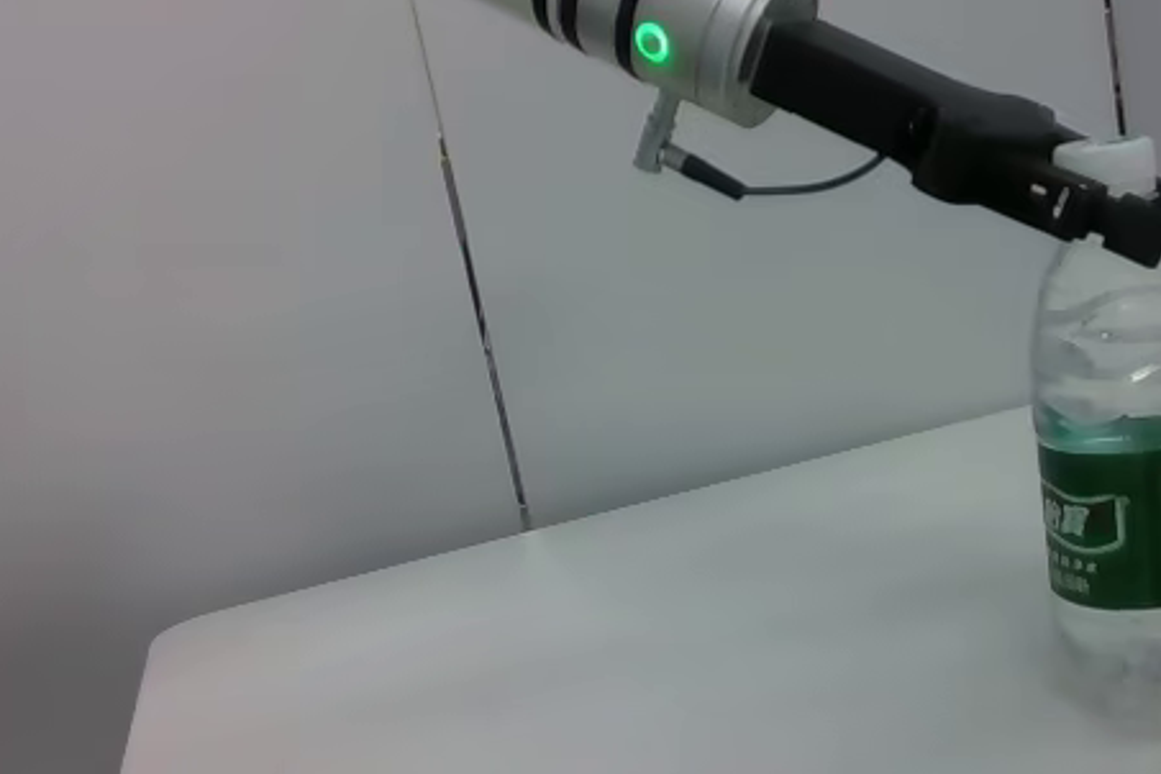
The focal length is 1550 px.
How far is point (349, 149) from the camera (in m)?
0.801
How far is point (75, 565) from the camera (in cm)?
79.5
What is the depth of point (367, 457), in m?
0.834
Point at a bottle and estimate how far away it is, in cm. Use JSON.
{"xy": [1126, 403], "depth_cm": 48.5}
